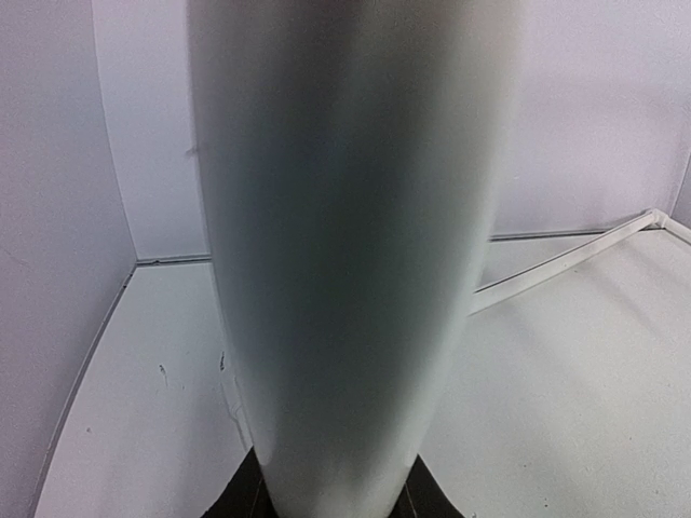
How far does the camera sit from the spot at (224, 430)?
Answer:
27.2 cm
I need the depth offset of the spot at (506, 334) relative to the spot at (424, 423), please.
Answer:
9.3 cm
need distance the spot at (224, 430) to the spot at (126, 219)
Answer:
36.7 cm
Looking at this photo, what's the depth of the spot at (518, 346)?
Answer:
34.7 cm
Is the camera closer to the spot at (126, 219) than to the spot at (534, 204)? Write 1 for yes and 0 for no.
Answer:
1
